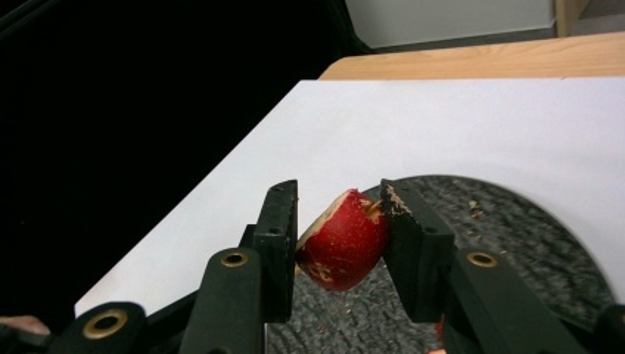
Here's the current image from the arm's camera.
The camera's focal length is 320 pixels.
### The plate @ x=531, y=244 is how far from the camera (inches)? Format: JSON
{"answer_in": 7.5}

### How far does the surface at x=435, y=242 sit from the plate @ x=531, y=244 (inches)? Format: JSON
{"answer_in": 6.4}

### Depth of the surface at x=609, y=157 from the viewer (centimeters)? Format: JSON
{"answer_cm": 21.8}

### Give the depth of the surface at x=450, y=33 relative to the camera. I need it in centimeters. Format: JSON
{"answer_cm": 125.6}

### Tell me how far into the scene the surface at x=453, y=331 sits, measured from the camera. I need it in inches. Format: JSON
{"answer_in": 2.5}

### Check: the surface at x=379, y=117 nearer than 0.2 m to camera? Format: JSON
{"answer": false}

